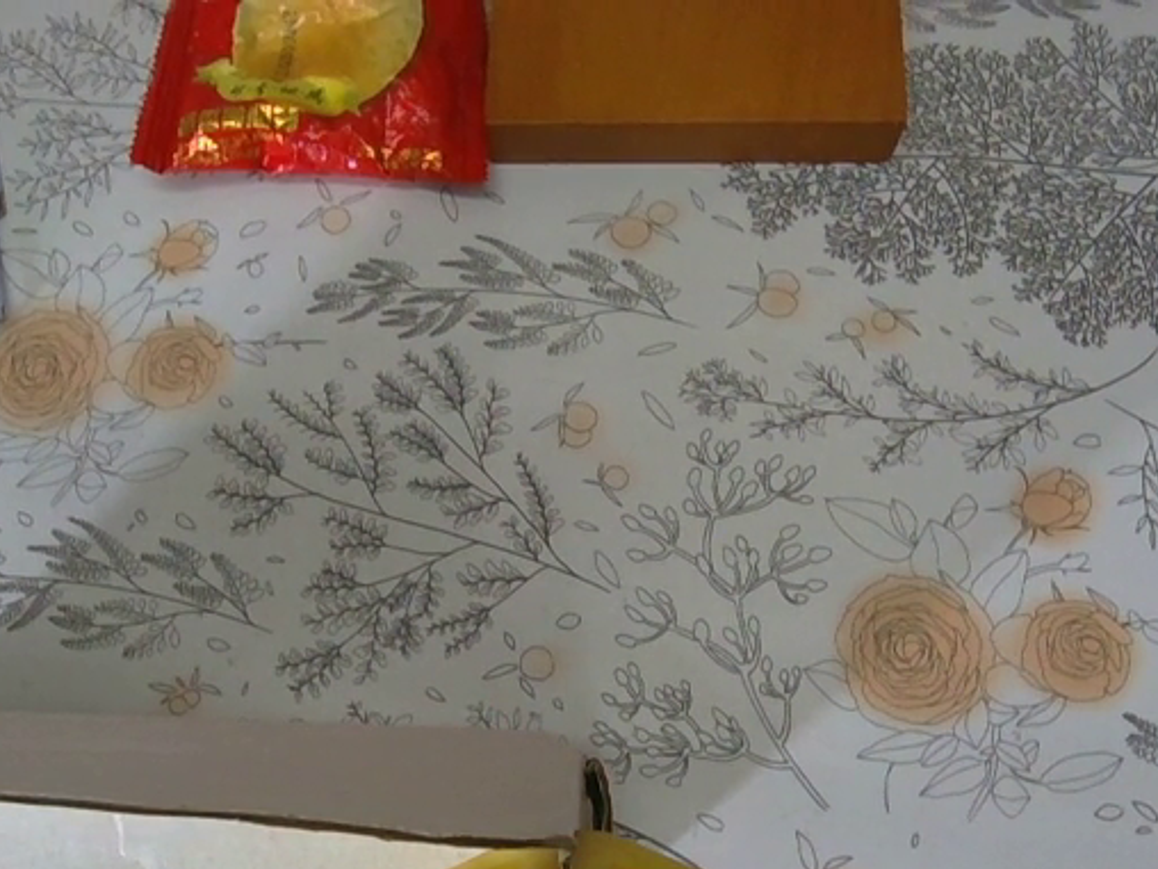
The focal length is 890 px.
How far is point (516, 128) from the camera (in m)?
0.257
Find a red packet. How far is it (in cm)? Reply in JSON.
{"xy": [222, 112], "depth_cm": 26.4}
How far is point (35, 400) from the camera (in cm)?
26.2
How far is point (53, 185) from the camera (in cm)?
28.0
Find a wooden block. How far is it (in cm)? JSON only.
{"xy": [598, 80], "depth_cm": 25.6}
